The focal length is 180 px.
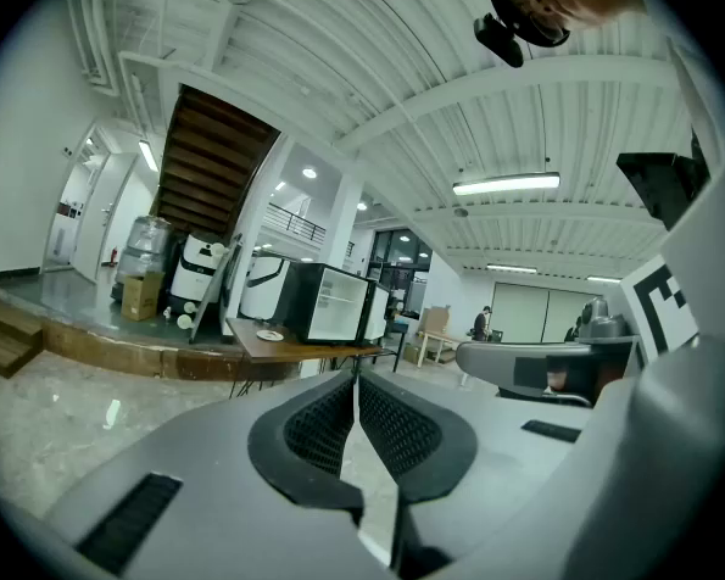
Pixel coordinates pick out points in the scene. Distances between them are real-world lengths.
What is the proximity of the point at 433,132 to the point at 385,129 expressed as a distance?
0.629 m

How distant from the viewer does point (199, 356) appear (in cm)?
145.7

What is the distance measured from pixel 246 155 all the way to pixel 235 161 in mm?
201

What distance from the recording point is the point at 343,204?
2.398m

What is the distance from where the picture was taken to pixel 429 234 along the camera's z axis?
435.0 centimetres

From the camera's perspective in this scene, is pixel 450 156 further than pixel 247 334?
Yes

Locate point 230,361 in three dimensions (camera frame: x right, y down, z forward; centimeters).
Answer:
(-143.7, 80.2, 168.8)

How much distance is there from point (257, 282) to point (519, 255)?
596.8 centimetres

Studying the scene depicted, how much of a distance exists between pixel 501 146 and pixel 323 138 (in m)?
2.294

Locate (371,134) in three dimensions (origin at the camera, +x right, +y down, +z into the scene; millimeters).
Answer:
(119, -1860, 1792)

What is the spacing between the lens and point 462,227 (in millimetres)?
3920

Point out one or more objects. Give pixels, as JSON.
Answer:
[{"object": "plate", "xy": [271, 335]}]

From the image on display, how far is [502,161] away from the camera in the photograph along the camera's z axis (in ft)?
5.909

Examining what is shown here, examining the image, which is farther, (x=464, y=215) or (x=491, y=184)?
(x=464, y=215)

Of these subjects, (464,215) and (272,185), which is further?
(464,215)

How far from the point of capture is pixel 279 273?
235.2cm

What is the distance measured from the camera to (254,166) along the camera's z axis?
2254mm

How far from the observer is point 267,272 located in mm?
2296
